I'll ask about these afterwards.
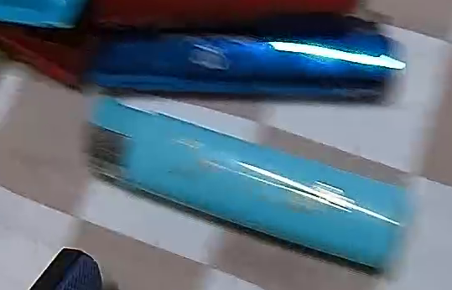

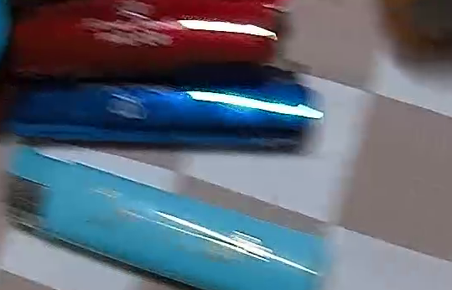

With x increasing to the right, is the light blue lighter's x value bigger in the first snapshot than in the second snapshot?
yes
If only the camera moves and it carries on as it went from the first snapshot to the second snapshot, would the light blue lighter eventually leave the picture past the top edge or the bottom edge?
the bottom edge
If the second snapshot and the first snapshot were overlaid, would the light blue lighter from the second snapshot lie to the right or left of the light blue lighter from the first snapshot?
left
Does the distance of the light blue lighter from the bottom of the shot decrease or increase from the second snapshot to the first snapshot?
increase
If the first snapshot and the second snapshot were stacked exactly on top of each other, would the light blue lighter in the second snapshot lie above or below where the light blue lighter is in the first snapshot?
below
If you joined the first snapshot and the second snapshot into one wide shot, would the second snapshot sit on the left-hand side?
no
